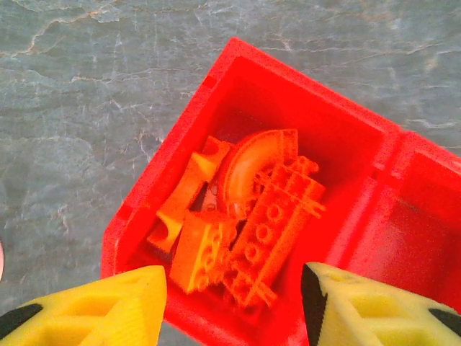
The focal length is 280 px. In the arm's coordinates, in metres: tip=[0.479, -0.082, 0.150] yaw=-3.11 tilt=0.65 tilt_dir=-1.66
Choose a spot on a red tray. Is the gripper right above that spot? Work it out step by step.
Red tray: at (378, 230)
Going straight down, the gripper lands at: (219, 254)
Error right in the image ≈ 0.088 m
Error up in the image ≈ 0.015 m
Image right, in the arm's axes = (cos(yaw), sin(yaw)) = (cos(-3.11), sin(-3.11)) = (-1.000, -0.032)
Image up, in the arm's axes = (-sin(yaw), cos(yaw)) = (0.032, -1.000)
Move = error right × image right + error up × image up = 0.088 × (-1.000, -0.032) + 0.015 × (0.032, -1.000) = (-0.088, -0.018) m
Goal = tip + move = (0.479, -0.082) + (-0.088, -0.018) = (0.391, -0.100) m
Distance to move = √((-0.088)² + (-0.018)²) = 0.090 m
Lined up (within 0.02 m)? 0.090 ≥ 0.02, so no
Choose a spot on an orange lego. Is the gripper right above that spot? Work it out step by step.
Orange lego: at (202, 167)
Going straight down, the gripper lands at: (219, 254)
Error right in the image ≈ -0.011 m
Error up in the image ≈ 0.057 m
Image right, in the arm's axes = (cos(yaw), sin(yaw)) = (cos(-3.11), sin(-3.11)) = (-1.000, -0.032)
Image up, in the arm's axes = (-sin(yaw), cos(yaw)) = (0.032, -1.000)
Move = error right × image right + error up × image up = -0.011 × (-1.000, -0.032) + 0.057 × (0.032, -1.000) = (0.013, -0.057) m
Goal = tip + move = (0.479, -0.082) + (0.013, -0.057) = (0.492, -0.139) m
Distance to move = √(0.013² + (-0.057)²) = 0.058 m
Lined up (within 0.02 m)? 0.058 ≥ 0.02, so no
